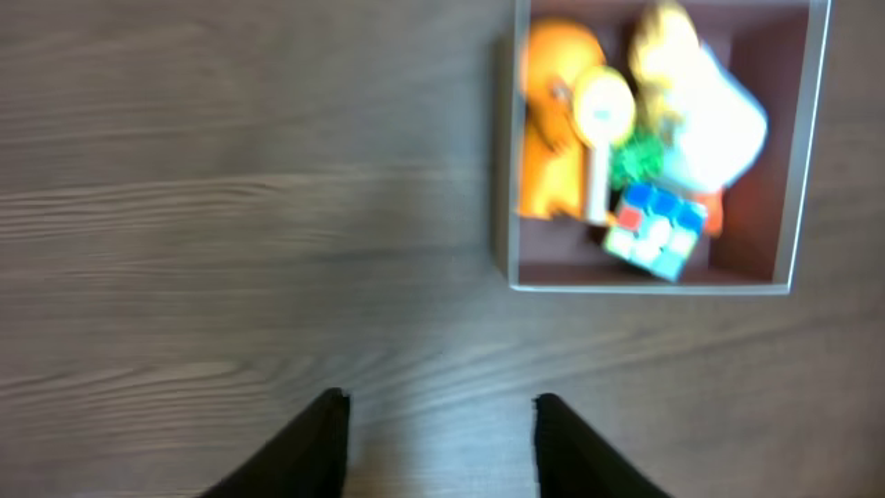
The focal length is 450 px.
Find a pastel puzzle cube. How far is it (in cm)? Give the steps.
Pixel: (653, 237)
Edge pixels: (616, 214), (694, 247)
Apparent span = √((694 − 616)² + (247 − 214)²) = 85 px
True span ≈ 5.8 cm
Distance = focal length × true span / apparent span = 450 × 5.8 / 85 = 30.7 cm
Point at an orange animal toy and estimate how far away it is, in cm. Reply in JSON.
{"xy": [560, 49], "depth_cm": 30.4}
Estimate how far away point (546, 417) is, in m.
0.085
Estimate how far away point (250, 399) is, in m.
0.405
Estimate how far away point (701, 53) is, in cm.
30.5
